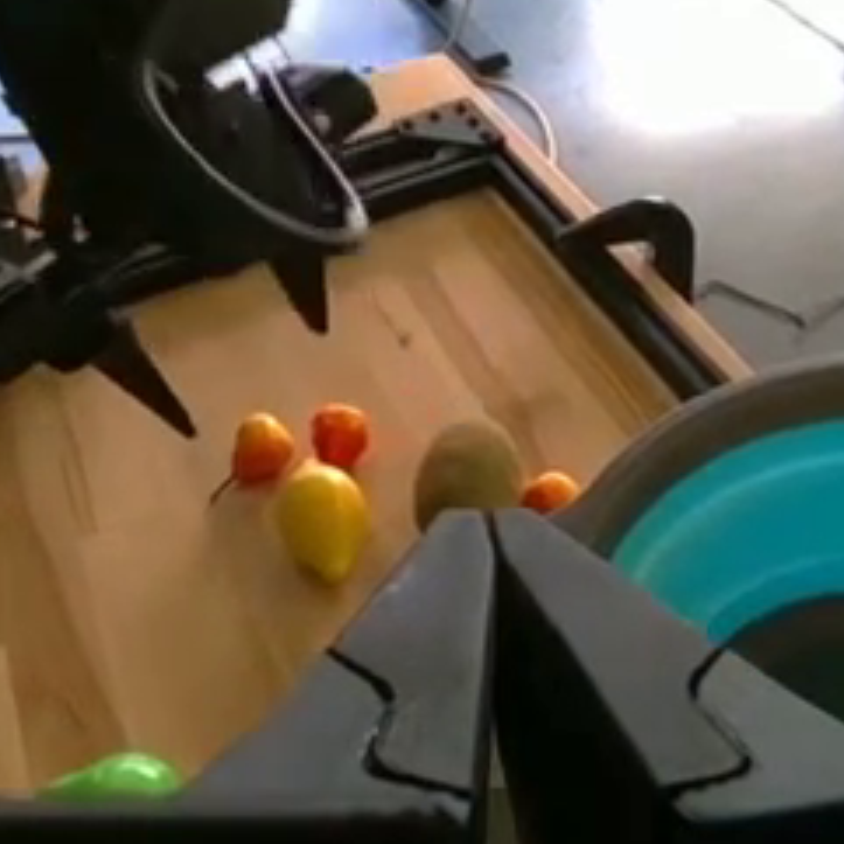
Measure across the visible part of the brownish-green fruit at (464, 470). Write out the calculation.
Real size: about 4.9 cm
Edges: (414, 484), (515, 457)
Size in the image = sqrt((515 - 414)^2 + (484 - 457)^2) = 105 px
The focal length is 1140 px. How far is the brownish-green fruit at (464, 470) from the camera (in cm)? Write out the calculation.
Depth = focal length * real size / size in the image = 1140 * 4.9 / 105 = 53.2 cm
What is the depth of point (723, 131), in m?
2.330
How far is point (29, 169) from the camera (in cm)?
83.9
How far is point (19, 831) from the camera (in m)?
0.034
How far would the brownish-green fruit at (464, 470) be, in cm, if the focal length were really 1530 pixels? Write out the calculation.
Depth = focal length * real size / size in the image = 1530 * 4.9 / 105 = 71.4 cm
